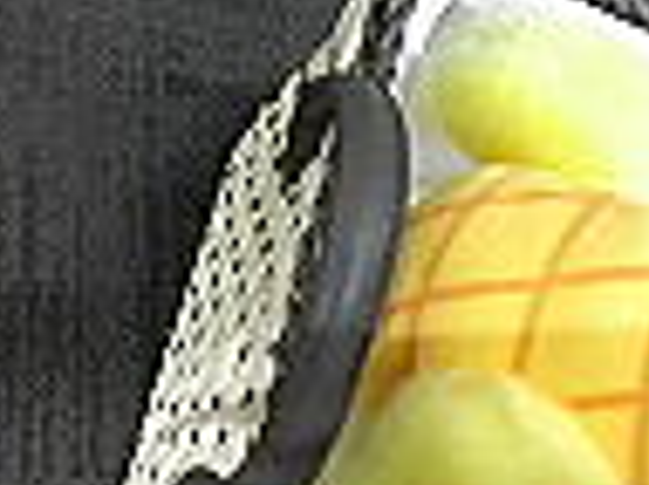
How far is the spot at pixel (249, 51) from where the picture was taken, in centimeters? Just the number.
38.2
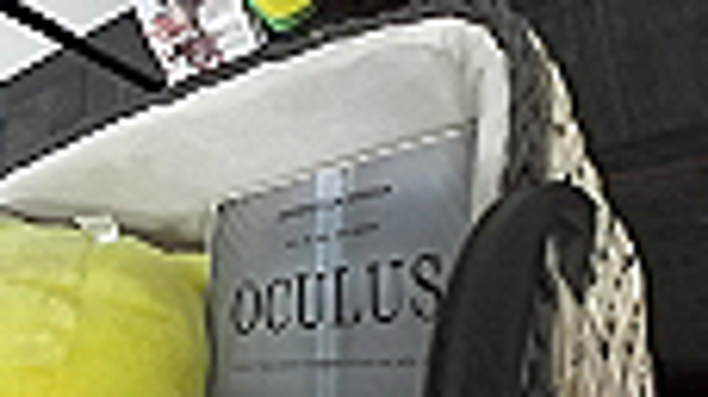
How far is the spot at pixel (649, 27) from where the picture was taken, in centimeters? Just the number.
79.0
